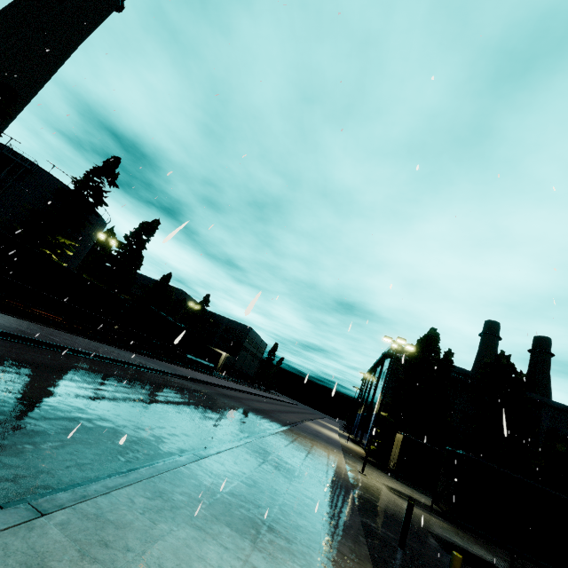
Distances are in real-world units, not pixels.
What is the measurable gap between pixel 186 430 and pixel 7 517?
8.71m

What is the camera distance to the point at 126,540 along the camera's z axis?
158 inches

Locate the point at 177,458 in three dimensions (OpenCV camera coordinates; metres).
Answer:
(-2.84, 4.68, 7.62)

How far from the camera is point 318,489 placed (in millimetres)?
10719

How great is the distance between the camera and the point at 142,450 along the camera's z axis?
7.89 m

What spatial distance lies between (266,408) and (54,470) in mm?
35143

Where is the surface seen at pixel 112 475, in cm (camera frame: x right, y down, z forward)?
(-355, 395, 587)

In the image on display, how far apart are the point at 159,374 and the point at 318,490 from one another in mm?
17749

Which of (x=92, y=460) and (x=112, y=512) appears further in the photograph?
(x=92, y=460)

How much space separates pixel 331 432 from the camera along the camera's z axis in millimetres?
43594

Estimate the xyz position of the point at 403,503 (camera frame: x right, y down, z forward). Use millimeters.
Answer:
(6797, 12508, 16172)

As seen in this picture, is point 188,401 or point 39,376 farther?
point 188,401

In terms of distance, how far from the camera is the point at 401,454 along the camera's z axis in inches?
732

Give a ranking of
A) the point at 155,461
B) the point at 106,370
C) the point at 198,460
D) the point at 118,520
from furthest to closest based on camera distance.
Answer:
the point at 106,370, the point at 198,460, the point at 155,461, the point at 118,520

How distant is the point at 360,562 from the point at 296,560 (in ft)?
7.12

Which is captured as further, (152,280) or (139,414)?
(152,280)

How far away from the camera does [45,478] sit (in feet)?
16.3

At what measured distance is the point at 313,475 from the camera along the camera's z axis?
1256 centimetres

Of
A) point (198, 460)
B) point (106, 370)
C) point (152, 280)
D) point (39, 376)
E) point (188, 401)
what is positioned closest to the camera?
point (198, 460)

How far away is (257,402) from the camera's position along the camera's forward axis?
41.3 metres

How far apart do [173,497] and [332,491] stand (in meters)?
8.10

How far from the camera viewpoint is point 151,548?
13.4 feet

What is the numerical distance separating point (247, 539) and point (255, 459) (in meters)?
5.85
